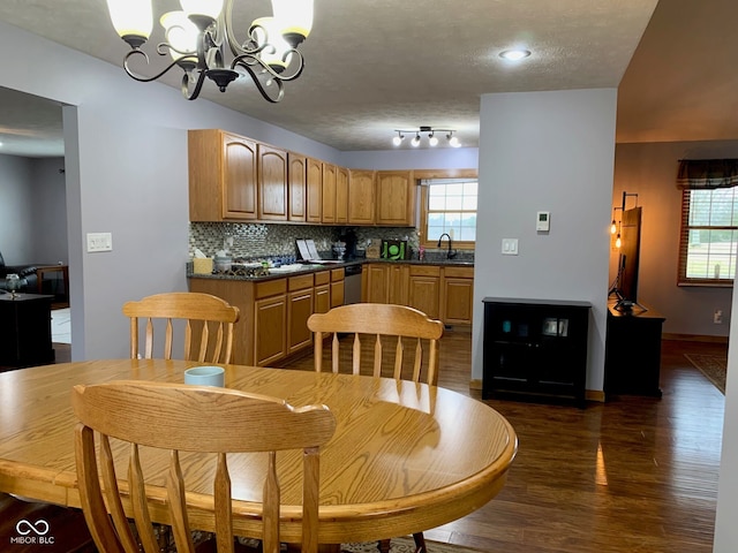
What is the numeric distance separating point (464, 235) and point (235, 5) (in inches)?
198

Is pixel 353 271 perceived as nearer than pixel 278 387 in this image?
No

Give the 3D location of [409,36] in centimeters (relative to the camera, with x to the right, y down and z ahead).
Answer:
(22, -128, 279)

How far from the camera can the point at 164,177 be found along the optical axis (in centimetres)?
390

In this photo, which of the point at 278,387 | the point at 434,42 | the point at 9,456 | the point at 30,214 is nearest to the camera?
the point at 9,456

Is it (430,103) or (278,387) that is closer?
(278,387)

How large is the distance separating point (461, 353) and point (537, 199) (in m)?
2.00

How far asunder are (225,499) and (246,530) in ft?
0.43

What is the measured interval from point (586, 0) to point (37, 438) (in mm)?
2624

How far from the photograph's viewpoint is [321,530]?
3.04 feet

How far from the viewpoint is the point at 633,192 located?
6297mm

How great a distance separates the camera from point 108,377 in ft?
5.81

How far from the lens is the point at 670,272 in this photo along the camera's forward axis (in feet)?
20.5

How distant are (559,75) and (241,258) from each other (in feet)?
10.4

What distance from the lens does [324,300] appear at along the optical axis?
5438mm

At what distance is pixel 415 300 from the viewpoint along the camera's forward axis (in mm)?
6574

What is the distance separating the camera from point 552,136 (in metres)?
3.88

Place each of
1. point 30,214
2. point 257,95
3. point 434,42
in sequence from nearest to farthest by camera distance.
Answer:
1. point 434,42
2. point 257,95
3. point 30,214

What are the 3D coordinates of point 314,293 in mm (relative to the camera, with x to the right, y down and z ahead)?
(-542, 165, 5168)

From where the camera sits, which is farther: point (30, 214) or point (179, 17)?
point (30, 214)

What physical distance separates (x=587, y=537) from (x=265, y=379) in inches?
58.1

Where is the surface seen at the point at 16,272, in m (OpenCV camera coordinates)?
(-5.15, -0.06, 7.63)

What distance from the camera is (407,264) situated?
656 cm
